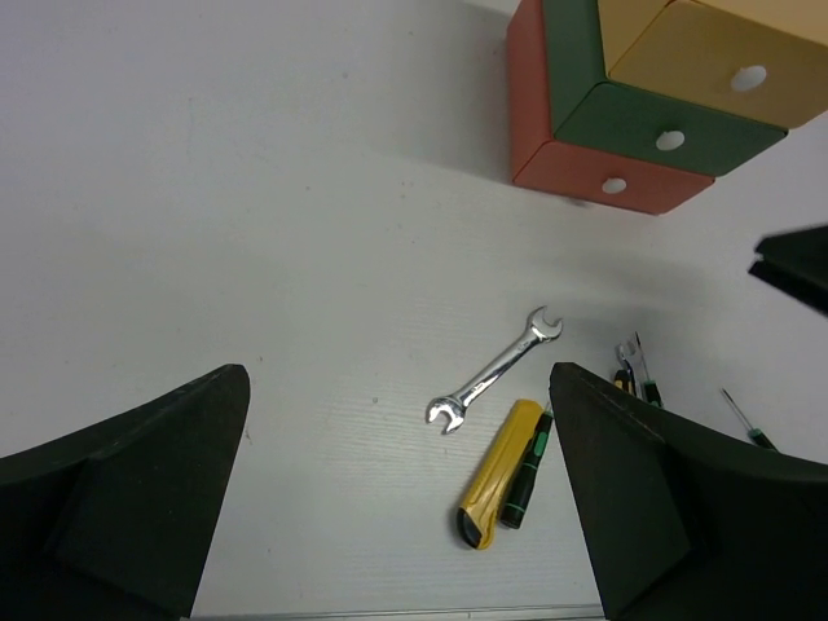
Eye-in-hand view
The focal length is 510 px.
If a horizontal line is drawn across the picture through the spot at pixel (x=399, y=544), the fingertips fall above it.
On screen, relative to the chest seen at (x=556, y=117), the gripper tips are lower.
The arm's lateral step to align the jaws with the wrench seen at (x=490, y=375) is 67 mm to the right.
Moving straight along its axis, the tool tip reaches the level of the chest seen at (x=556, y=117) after 311 mm.
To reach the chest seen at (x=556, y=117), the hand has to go right.
